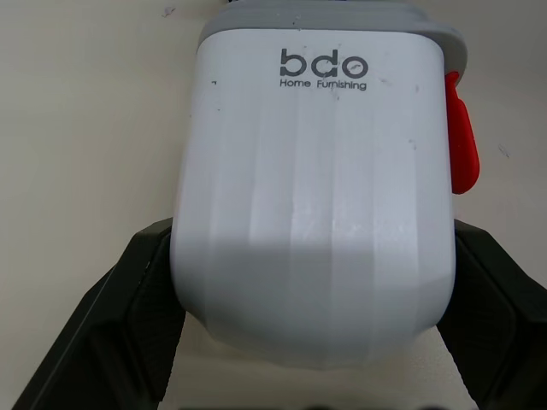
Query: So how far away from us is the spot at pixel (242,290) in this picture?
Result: 6.3cm
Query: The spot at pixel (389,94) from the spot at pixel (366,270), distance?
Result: 3.8cm
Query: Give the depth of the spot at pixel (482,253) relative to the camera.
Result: 6.8cm
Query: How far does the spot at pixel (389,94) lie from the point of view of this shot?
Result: 7.1cm
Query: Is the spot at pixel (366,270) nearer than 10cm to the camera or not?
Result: Yes
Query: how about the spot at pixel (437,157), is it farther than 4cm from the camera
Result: Yes
